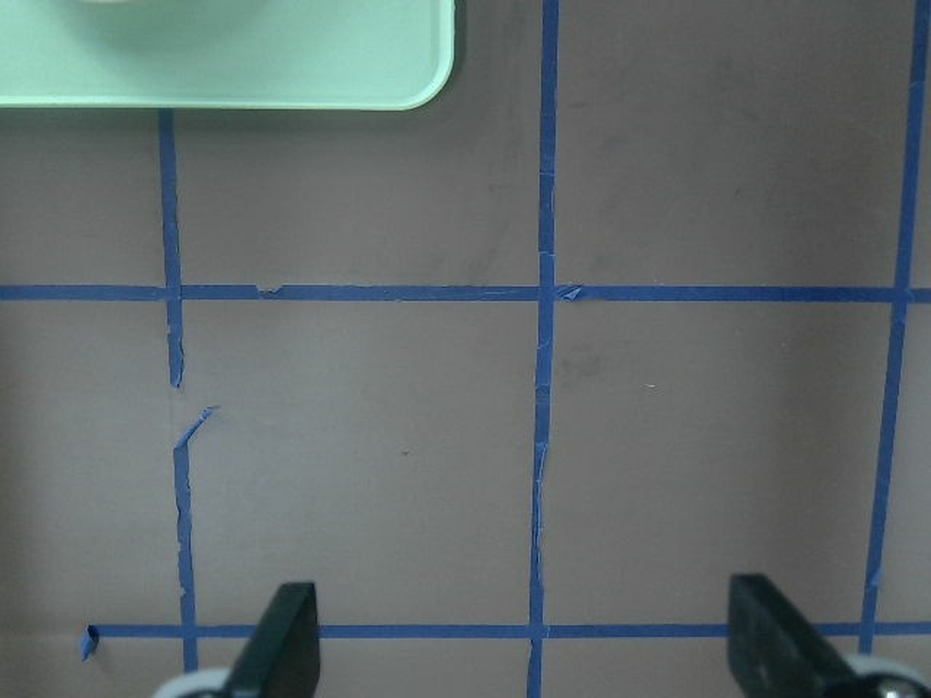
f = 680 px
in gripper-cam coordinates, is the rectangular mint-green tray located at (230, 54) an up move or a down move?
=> Up.
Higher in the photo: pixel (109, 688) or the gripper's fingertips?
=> The gripper's fingertips.
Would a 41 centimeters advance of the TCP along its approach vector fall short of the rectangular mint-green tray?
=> No.
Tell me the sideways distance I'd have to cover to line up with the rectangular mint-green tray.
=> Left 16.0 centimeters.
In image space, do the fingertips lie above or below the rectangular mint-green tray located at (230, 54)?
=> Below.
